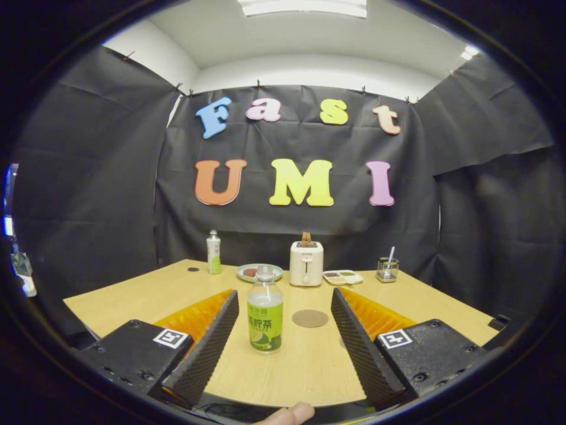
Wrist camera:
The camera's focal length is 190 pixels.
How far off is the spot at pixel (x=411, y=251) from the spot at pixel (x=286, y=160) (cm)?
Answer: About 97.3 cm apart.
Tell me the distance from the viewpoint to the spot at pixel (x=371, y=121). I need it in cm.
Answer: Somewhere near 103.6 cm.
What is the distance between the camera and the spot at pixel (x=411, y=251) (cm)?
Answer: 92.8 cm, roughly.
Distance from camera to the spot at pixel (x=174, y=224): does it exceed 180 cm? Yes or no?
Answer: No.
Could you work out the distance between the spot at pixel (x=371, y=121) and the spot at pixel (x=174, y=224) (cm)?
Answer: Best guess: 146.7 cm.
